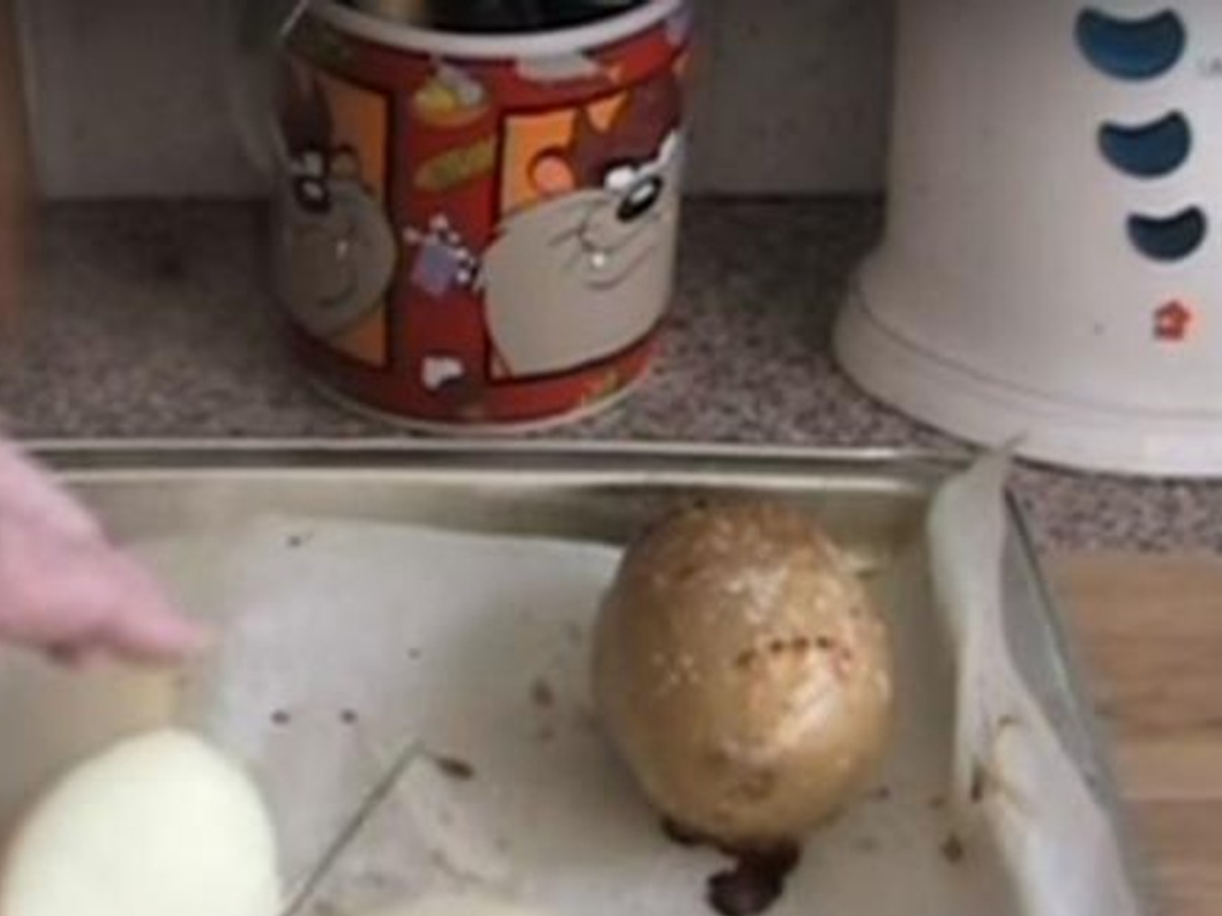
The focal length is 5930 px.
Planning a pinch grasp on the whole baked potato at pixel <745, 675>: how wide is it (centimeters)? 5.6
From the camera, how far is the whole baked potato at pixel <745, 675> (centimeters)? 110.1
